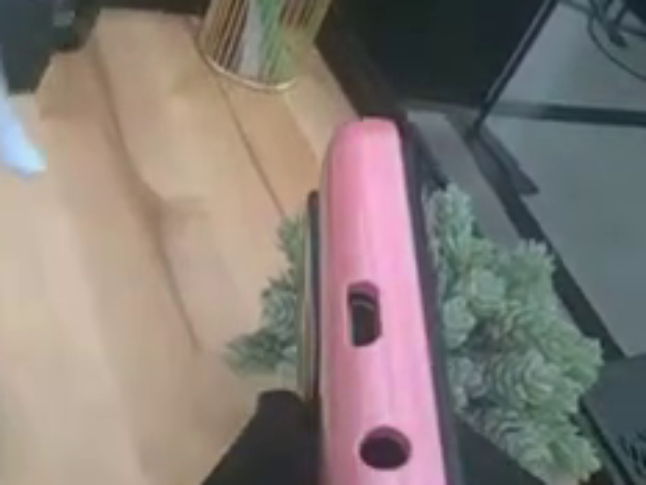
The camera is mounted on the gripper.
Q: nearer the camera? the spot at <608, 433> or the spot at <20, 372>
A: spot at <20, 372>
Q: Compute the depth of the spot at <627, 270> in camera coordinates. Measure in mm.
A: 1880
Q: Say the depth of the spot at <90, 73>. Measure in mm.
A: 566
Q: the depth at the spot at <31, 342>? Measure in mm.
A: 410
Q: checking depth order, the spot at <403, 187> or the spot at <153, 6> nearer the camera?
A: spot at <403, 187>
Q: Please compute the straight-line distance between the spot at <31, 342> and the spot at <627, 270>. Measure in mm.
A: 1651
